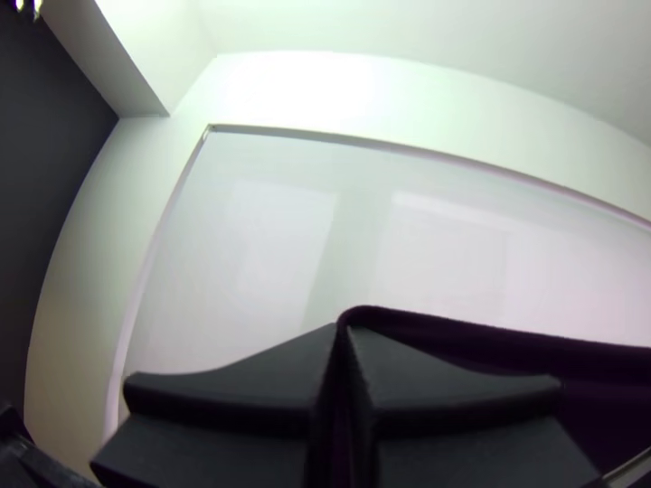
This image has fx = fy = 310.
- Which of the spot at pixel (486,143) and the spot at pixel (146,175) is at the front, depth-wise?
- The spot at pixel (486,143), by the look of it.
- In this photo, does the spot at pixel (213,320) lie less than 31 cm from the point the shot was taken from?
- Nope
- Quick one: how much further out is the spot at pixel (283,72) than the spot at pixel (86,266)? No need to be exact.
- Roughly 19 cm.
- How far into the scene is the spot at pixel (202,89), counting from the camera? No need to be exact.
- Around 108 cm.
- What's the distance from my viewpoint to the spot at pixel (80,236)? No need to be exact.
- That's 90 cm.
